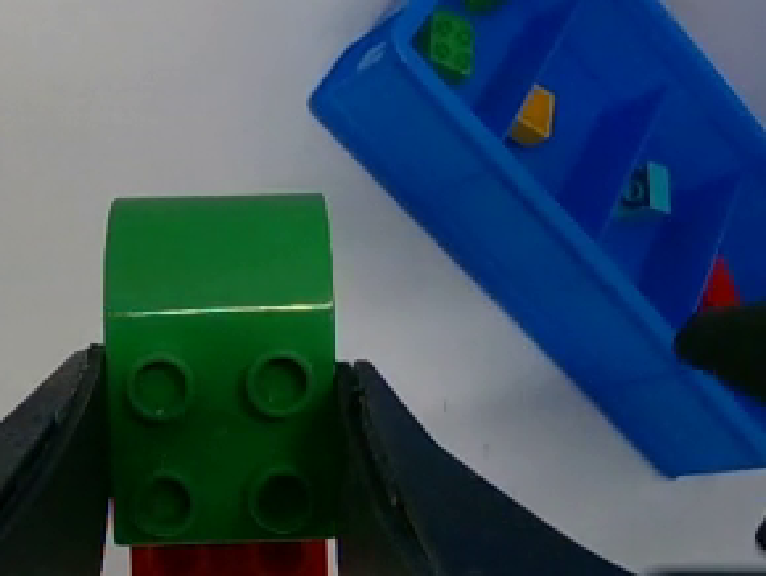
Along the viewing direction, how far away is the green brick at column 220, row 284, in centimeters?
14.1 cm.
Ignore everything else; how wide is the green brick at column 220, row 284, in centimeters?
3.1 cm.
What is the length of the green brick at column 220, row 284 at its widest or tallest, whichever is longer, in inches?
1.9 in.
